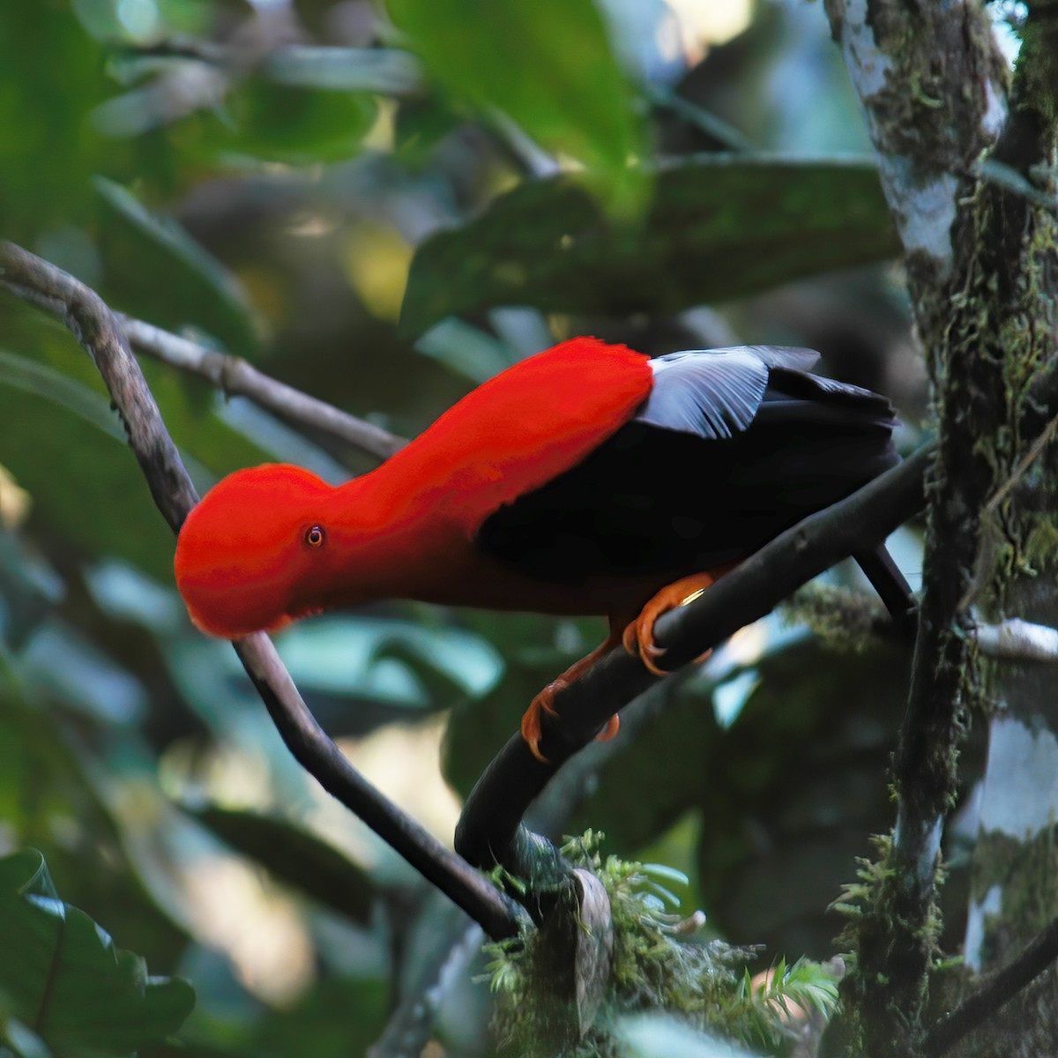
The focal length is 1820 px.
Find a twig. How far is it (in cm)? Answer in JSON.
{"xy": [681, 644], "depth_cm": 63.3}
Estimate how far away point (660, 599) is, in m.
0.71
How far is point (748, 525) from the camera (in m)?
0.69
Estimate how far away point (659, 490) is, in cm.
68.5
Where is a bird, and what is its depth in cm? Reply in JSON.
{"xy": [550, 496], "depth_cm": 68.6}
